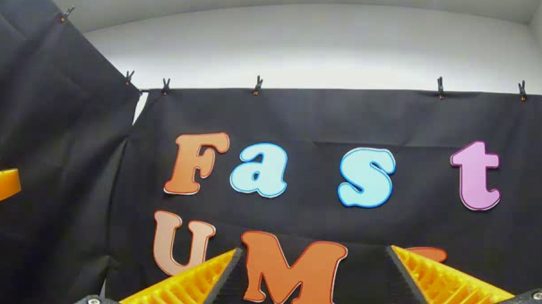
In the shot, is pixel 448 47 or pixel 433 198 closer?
pixel 433 198

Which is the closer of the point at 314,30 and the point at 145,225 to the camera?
the point at 145,225

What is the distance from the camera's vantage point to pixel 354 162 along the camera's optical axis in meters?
0.876

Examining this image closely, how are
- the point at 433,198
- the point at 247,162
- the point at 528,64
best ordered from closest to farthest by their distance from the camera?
the point at 433,198 < the point at 247,162 < the point at 528,64

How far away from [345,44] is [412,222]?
1.443 m

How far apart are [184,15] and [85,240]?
208.8cm

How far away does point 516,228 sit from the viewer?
649mm

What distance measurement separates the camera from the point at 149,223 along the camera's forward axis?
0.987m

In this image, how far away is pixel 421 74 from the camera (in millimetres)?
1587

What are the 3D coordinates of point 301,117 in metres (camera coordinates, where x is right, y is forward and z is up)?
(0.105, 1.012, 0.137)

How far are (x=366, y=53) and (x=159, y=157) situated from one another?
1417 millimetres

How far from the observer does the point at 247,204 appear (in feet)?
3.017

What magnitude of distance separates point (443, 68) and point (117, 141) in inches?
73.03

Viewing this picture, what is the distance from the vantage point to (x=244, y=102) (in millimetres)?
1092

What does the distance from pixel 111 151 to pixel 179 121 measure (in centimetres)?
30.9

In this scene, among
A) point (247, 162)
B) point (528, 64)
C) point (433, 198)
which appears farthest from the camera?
point (528, 64)

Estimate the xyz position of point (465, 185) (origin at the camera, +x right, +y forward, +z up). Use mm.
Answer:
(586, 753, -119)

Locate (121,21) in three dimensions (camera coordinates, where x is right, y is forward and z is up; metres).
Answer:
(-1.434, 2.240, 1.354)

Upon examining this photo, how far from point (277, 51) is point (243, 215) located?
132.3 cm

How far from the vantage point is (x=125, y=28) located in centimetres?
226.7

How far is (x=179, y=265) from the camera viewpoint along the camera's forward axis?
0.886m

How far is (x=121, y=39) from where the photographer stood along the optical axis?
2.210 m

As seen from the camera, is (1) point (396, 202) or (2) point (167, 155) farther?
(2) point (167, 155)
